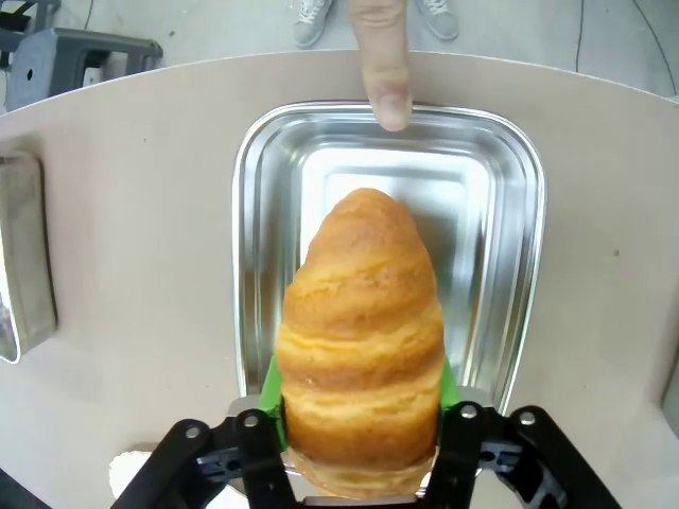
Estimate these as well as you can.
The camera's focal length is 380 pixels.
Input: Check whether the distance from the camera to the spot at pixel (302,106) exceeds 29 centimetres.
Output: no
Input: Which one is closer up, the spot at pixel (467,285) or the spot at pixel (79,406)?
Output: spot at pixel (467,285)
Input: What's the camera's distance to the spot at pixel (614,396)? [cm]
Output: 19.7
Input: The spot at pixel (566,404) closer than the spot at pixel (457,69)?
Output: no
